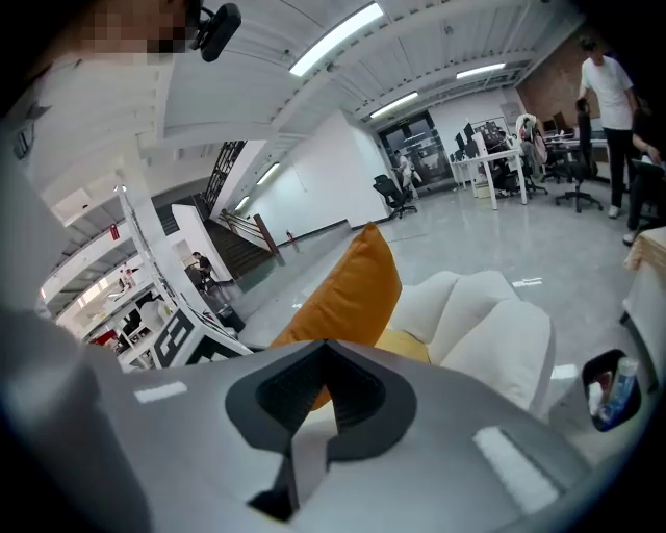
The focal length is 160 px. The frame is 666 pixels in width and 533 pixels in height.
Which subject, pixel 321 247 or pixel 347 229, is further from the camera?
pixel 347 229

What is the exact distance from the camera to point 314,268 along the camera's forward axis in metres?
2.636

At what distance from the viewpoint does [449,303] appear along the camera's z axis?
435mm

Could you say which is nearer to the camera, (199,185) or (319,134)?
(319,134)

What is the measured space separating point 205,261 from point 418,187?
6.945 metres

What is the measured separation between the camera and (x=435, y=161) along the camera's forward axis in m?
3.882

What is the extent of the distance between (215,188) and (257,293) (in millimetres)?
5579

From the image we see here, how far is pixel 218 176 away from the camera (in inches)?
180.28

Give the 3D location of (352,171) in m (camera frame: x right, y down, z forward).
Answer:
(0.486, -2.106, 3.309)

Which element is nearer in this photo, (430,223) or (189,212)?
(430,223)

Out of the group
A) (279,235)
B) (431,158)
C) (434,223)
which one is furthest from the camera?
(279,235)

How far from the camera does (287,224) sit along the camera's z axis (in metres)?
5.265

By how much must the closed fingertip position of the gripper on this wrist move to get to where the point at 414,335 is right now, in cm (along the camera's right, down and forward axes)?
(33.4, 23.4, 43.6)

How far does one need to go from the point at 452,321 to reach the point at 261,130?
3.555 metres

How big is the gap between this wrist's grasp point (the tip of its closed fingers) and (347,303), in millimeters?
155

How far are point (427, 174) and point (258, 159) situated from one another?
4923 millimetres

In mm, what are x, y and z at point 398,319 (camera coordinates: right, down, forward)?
(286, 242, 622)

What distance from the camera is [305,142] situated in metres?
3.474

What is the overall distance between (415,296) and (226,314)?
1.951m

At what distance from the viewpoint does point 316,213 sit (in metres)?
4.442

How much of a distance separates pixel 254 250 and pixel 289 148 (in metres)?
3.109

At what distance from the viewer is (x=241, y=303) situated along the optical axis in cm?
188.8

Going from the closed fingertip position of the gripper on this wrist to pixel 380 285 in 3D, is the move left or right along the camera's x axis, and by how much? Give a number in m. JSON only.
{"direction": "right", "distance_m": 0.097}

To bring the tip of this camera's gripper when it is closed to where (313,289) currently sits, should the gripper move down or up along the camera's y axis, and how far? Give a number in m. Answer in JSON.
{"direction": "down", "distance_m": 0.279}

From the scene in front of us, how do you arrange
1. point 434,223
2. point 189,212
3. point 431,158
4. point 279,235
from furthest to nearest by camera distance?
point 279,235 > point 431,158 > point 189,212 > point 434,223

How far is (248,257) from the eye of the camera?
409.4 centimetres

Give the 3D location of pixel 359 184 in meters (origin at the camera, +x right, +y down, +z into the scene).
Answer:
(0.656, -1.801, 3.390)
